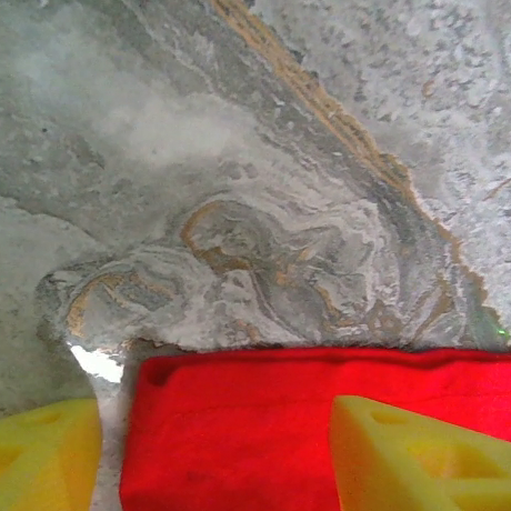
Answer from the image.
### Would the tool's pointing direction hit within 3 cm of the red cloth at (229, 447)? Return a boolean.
True

